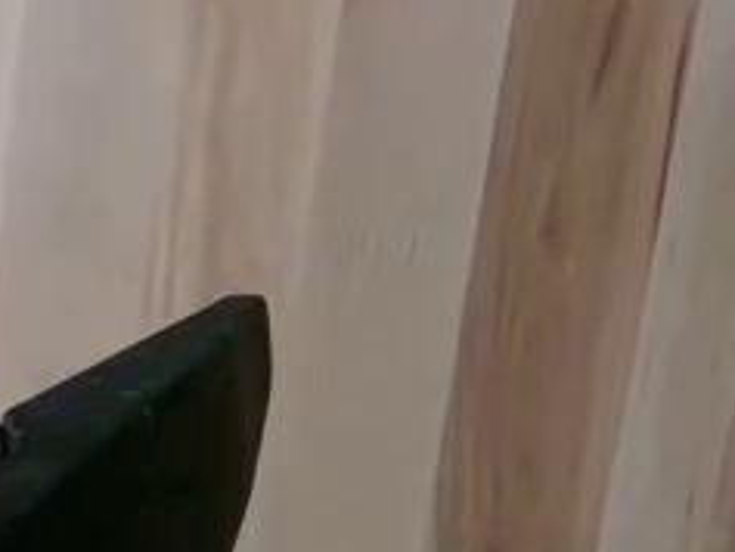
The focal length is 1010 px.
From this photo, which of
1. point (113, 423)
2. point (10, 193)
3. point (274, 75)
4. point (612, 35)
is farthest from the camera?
point (10, 193)

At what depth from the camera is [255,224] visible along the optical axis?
27.6 cm

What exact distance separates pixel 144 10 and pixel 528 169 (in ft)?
0.373

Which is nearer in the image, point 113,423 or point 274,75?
point 113,423

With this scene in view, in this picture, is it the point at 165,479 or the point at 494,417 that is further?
the point at 494,417

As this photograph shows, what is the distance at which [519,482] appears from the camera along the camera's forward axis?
264 mm

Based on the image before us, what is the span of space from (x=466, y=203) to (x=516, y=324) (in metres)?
0.034

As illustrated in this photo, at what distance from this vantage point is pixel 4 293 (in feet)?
0.991

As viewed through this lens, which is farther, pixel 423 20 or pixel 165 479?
pixel 423 20

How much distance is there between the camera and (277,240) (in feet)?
0.901

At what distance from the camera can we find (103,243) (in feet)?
0.952

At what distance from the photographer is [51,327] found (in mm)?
299

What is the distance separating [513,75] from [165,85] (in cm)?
9.5

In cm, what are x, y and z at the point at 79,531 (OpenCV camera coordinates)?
(-1.9, 1.7, 7.3)

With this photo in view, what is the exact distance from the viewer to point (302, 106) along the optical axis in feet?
0.877

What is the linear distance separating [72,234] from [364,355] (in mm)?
90

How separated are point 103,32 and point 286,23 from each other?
2.09 inches

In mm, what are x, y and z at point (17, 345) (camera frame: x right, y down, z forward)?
(-98, 19, 303)

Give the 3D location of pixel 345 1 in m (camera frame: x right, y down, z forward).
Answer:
(-0.005, -0.072, 0.260)

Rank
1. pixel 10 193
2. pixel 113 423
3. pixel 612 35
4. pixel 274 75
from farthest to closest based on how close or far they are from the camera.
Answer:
pixel 10 193
pixel 274 75
pixel 612 35
pixel 113 423

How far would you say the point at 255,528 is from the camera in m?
0.289

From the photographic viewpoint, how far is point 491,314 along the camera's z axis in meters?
0.259

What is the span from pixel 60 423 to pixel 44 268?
22.7 cm
